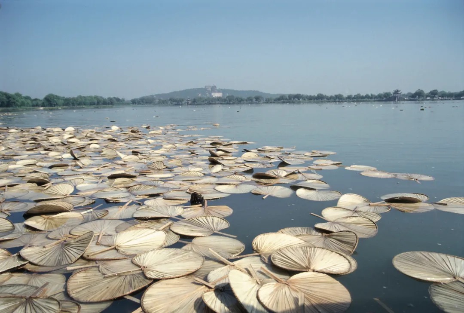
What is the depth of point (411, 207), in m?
2.393
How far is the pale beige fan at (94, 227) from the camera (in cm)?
205.7
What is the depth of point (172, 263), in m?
1.553
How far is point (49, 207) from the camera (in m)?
2.355
